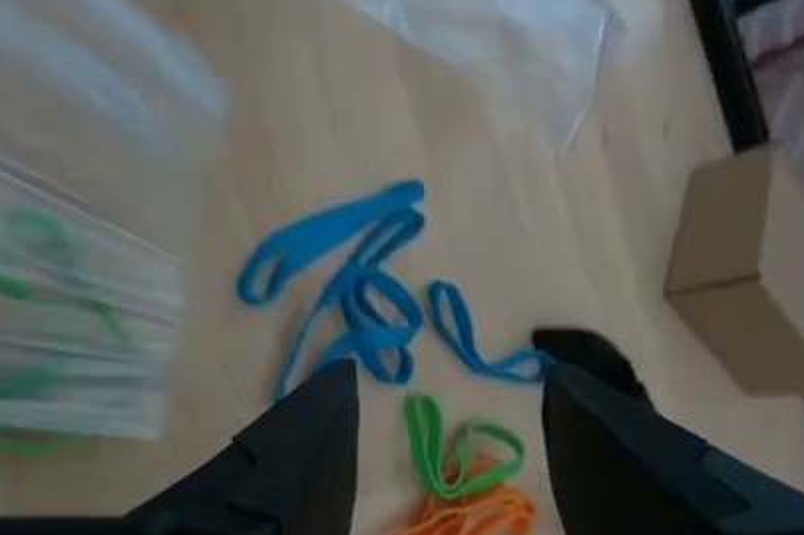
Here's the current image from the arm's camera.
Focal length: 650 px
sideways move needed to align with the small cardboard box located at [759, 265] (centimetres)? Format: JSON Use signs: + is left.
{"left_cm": -18}
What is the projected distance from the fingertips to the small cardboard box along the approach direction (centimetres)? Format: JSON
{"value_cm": 21}
